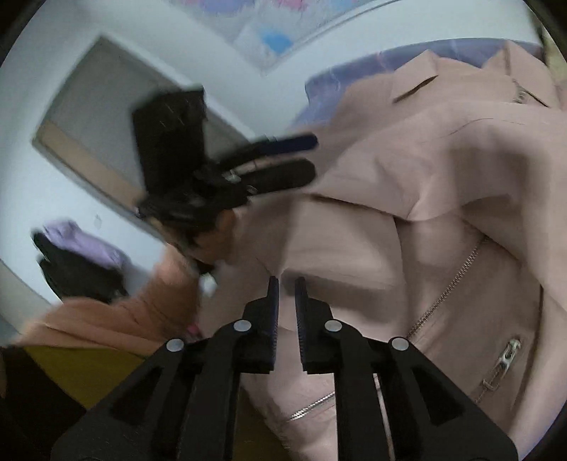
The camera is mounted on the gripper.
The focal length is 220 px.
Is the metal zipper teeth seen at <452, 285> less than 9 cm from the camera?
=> no
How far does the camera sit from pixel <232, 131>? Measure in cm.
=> 140.2 cm
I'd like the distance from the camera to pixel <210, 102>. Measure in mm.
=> 1266 mm
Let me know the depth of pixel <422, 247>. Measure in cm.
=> 14.8 cm
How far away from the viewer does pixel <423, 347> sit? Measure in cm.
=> 10.9 cm
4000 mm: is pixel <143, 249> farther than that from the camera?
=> no
